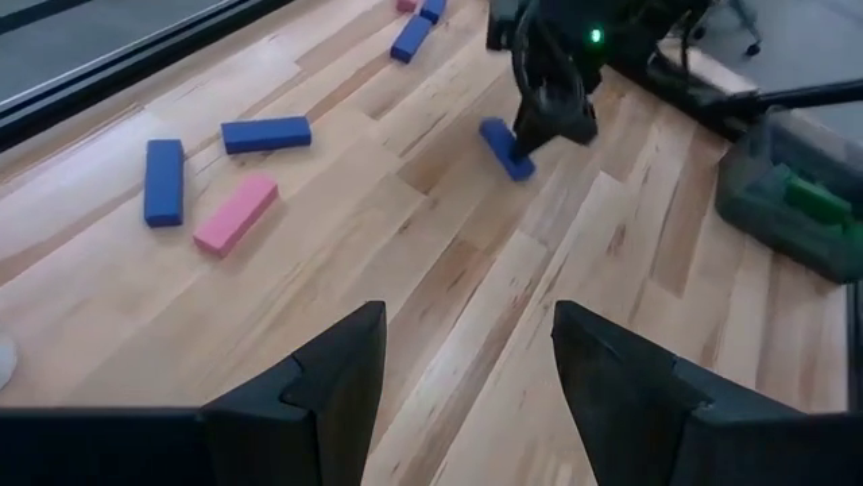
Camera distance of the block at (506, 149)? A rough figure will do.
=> 0.47 meters
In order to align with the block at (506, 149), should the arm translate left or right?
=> right
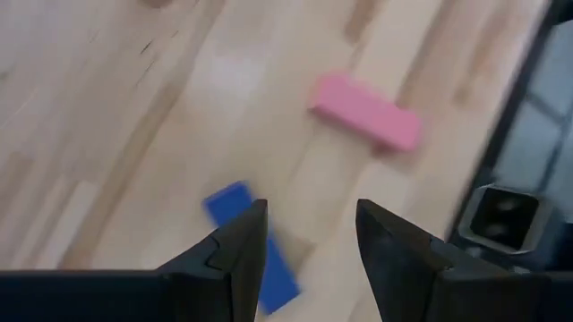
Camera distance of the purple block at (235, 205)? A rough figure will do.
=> 0.16 meters
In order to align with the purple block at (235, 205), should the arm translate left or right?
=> left
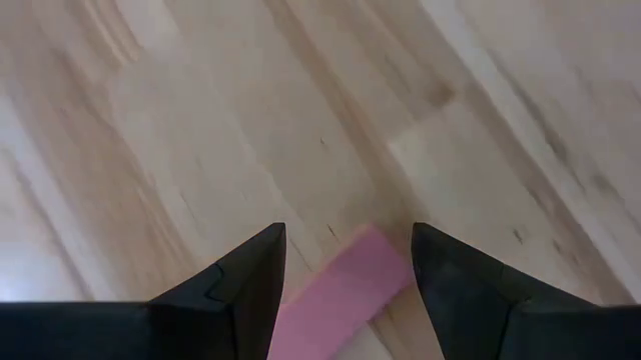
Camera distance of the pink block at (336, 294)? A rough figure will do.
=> 0.12 meters
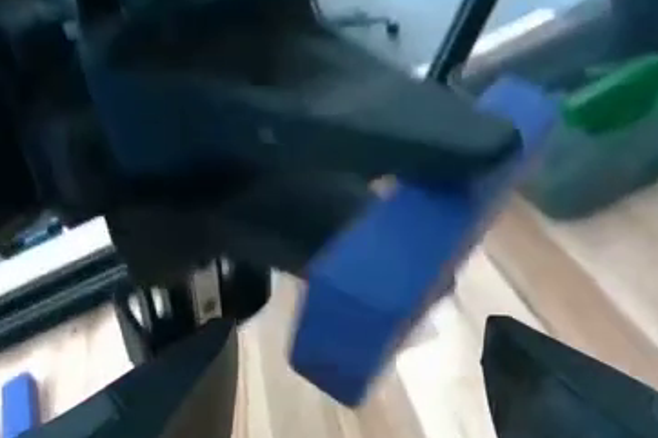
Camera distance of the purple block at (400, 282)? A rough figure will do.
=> 0.08 meters
